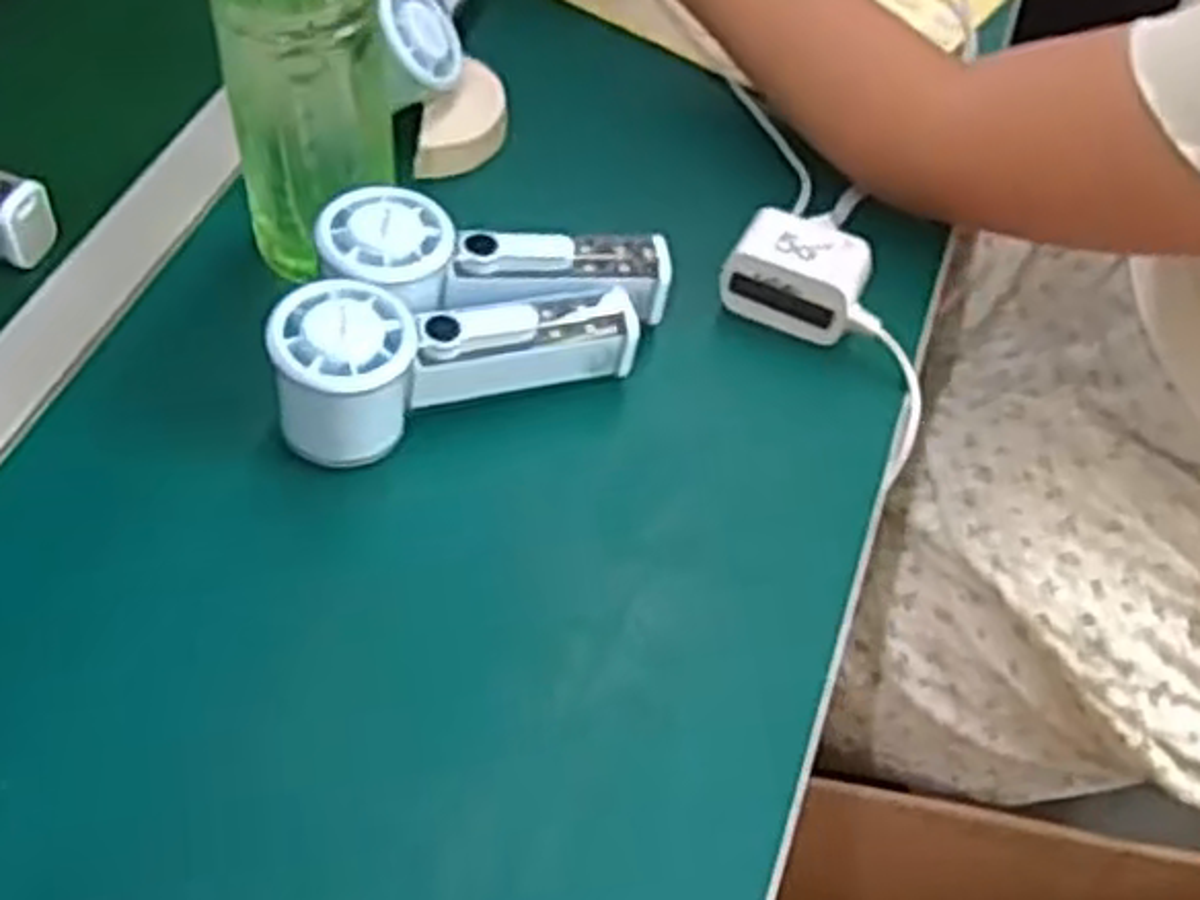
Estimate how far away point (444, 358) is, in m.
0.522
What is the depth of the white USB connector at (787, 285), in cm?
59.8
